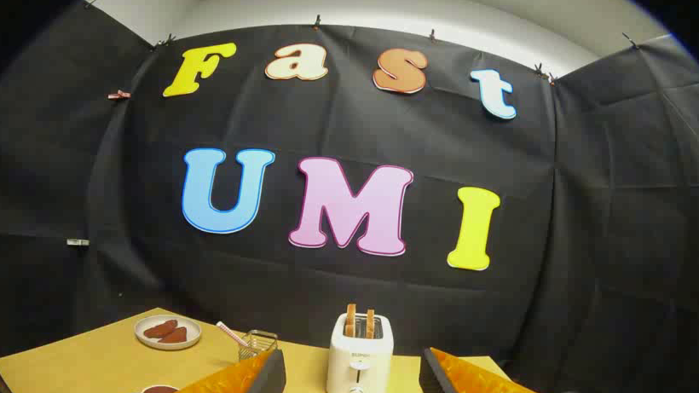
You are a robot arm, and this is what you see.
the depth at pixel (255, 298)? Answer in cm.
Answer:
It's about 76.7 cm away.
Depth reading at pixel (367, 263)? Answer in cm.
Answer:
77.8 cm.
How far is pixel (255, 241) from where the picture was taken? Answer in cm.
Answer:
80.1 cm or so.
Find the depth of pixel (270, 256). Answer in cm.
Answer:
That's 79.0 cm.
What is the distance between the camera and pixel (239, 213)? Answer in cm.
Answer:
Close to 82.1 cm.
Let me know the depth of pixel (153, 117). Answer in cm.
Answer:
Roughly 91.0 cm.
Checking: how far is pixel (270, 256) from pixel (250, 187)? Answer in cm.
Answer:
Estimated: 25.4 cm.
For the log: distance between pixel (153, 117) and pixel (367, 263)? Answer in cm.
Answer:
Estimated: 108.1 cm.
